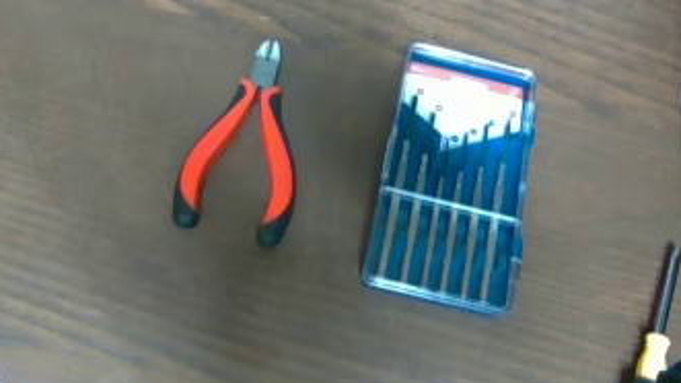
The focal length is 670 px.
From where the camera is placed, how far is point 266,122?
0.333m

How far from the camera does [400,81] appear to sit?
14.13 inches

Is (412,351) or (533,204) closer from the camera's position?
(412,351)

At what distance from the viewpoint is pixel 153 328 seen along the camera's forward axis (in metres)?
0.300

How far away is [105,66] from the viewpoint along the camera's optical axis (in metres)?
0.342

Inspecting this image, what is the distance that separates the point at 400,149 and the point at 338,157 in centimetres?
3.1

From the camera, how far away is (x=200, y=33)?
355mm

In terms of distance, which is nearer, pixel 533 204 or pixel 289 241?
pixel 289 241

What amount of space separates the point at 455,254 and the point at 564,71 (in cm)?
13.2

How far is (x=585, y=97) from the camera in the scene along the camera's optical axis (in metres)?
0.370

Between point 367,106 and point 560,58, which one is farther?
point 560,58

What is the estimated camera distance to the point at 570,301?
32.8 cm

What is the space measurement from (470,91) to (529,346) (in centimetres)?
13.2

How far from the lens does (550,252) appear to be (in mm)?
335

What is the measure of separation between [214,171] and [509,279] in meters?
0.150

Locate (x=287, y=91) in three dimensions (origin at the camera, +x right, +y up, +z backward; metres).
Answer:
(-0.028, 0.052, -0.349)

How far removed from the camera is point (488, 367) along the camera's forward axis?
31.2 centimetres

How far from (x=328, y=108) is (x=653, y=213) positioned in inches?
6.99

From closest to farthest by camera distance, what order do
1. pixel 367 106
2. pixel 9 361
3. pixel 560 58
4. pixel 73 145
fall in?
pixel 9 361 → pixel 73 145 → pixel 367 106 → pixel 560 58

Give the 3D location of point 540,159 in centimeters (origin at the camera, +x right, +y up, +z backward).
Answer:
(10.5, 1.7, -35.3)

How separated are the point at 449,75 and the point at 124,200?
17.8 cm

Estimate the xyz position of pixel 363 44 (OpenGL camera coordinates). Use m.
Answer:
(0.012, 0.081, -0.365)

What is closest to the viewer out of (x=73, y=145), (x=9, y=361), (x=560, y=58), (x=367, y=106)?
(x=9, y=361)
